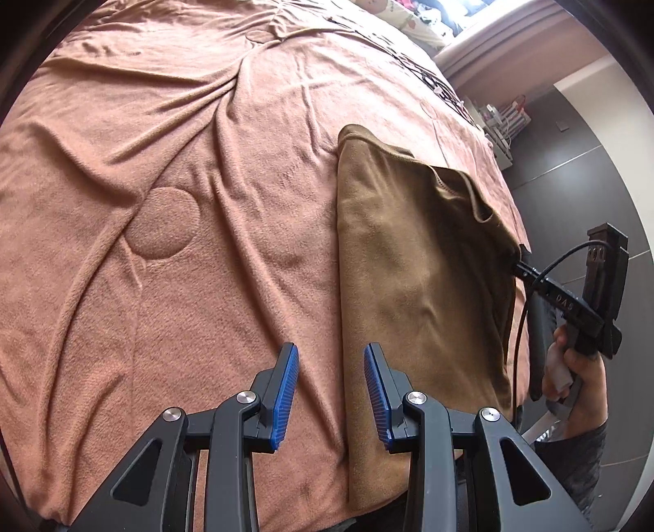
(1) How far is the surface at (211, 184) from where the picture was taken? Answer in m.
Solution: 0.157 m.
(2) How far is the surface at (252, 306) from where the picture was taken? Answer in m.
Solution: 0.154 m.
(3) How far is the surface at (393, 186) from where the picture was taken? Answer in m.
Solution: 0.225 m.
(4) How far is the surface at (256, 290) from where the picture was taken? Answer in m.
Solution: 0.155 m.
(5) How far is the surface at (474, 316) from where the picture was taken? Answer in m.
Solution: 0.257 m.
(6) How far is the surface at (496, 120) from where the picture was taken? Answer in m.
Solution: 1.035 m.
